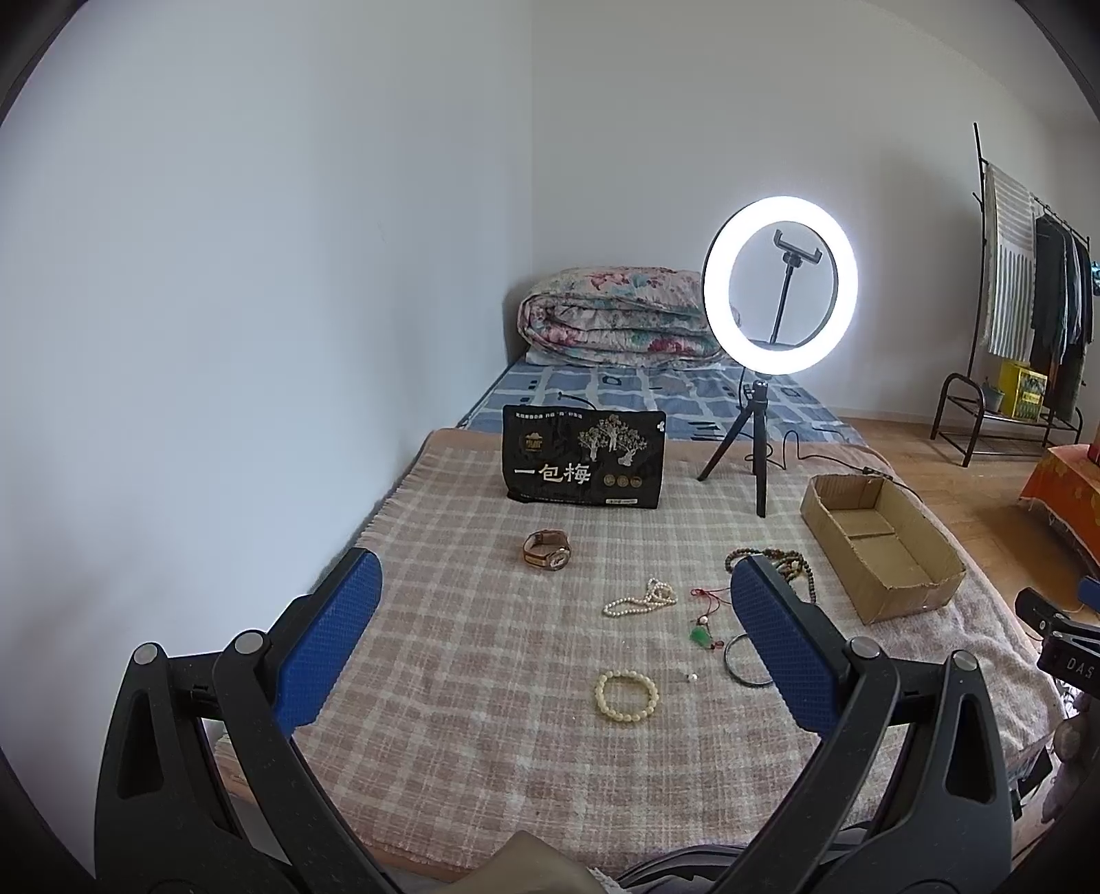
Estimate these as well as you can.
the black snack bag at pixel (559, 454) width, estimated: 144 mm
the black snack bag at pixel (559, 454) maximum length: 236 mm
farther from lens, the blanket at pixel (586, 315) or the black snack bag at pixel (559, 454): the blanket
